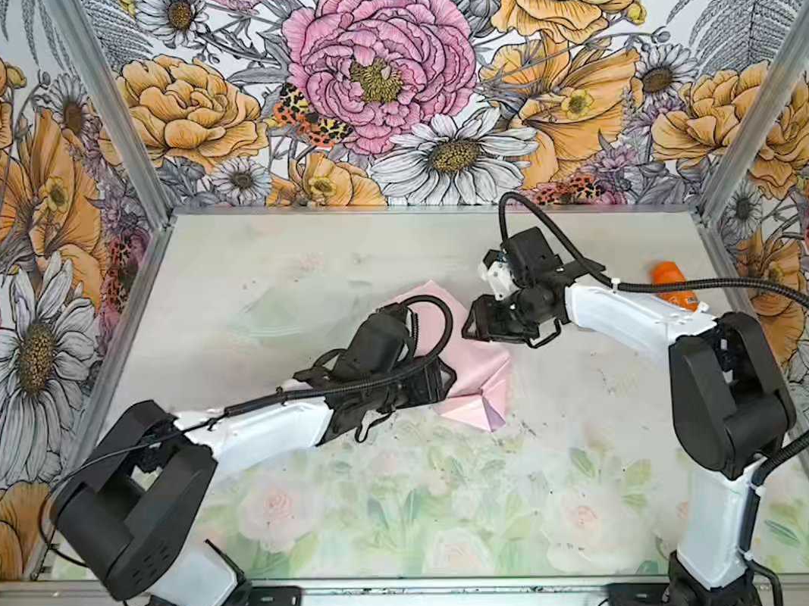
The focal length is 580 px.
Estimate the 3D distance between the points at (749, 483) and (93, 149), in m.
1.101
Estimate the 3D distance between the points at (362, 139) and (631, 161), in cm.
56.0
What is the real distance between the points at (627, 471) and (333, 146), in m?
0.795
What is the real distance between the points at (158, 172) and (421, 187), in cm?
55.8
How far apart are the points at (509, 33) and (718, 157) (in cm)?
54.1
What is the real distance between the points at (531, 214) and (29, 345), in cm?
75.2
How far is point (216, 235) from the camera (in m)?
1.220
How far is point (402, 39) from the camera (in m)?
0.999
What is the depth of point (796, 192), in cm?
101.6
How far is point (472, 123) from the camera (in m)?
1.124
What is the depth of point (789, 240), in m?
1.035
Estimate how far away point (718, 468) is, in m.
0.535
